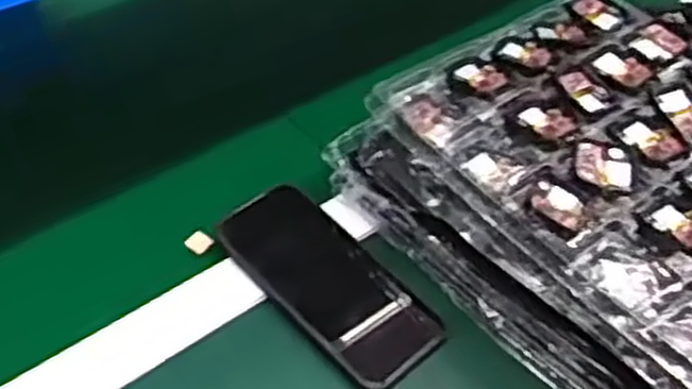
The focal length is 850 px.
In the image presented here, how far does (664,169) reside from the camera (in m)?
0.580

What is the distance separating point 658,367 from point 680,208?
11.3cm

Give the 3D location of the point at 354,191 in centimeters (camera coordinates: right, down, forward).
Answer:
(0.5, -0.2, 62.7)

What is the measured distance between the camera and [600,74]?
2.090ft

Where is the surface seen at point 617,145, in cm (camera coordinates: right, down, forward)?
(17.6, -3.4, 58.1)

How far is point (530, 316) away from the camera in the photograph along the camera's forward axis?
1.819ft

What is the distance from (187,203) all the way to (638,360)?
0.327 meters

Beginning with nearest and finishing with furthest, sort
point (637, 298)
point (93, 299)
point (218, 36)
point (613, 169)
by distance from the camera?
point (637, 298)
point (613, 169)
point (93, 299)
point (218, 36)

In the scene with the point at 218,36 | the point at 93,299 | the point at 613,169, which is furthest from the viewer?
the point at 218,36

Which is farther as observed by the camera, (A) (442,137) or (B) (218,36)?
(B) (218,36)

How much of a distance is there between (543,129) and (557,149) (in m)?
0.021

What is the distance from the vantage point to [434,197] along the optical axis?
0.572 metres

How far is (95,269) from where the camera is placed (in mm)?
635

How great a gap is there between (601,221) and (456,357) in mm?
125

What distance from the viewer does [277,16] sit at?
4.606ft

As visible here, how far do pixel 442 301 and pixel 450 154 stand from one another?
10.2 cm

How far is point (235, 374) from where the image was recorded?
523 millimetres

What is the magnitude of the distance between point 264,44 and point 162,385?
989 mm

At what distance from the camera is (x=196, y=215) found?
0.647 meters

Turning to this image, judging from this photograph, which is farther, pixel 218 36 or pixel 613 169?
pixel 218 36

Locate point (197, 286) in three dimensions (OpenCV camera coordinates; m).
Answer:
(-0.109, 0.066, 0.614)

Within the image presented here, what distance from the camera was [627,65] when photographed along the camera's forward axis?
25.50 inches

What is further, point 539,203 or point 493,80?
point 493,80
